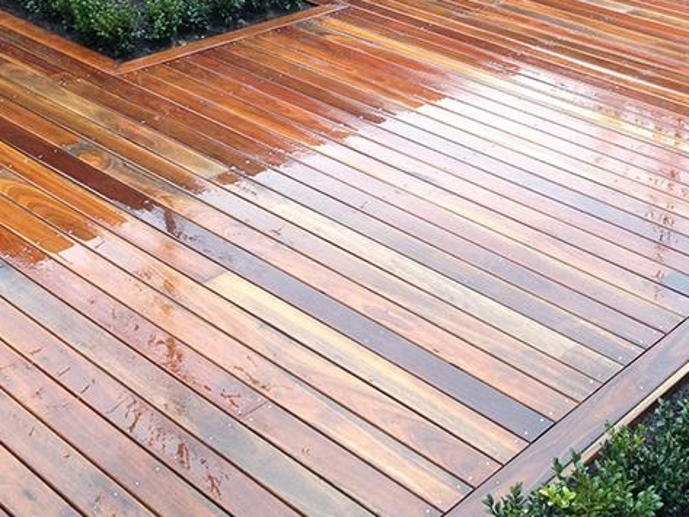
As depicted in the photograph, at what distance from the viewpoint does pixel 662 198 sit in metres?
3.18

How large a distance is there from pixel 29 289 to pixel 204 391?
1.95ft

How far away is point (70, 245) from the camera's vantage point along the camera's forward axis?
112 inches

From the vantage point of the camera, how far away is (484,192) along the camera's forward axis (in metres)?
3.19

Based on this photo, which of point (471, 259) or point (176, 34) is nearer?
point (471, 259)

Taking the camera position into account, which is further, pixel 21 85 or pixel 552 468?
pixel 21 85

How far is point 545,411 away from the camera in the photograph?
230 cm

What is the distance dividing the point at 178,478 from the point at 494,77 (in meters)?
2.39

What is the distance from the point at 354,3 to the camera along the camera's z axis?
476 cm

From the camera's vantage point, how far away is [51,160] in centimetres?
330

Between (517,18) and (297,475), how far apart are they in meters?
3.05

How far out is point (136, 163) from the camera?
3.30 m

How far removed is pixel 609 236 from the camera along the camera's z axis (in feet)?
9.73

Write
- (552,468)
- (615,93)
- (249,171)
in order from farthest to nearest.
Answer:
(615,93), (249,171), (552,468)

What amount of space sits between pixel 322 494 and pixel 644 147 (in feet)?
6.34

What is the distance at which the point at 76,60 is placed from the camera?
13.3 feet

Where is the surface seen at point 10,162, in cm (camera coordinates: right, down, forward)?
(-97, -28, 329)

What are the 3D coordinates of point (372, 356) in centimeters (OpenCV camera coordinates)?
(6, 22, 245)

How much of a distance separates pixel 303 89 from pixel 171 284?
1356 millimetres

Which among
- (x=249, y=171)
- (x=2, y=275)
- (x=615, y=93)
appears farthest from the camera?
(x=615, y=93)

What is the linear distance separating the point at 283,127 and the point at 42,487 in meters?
1.75

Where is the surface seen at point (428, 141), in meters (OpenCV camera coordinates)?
(0.27, -0.37, 3.50)
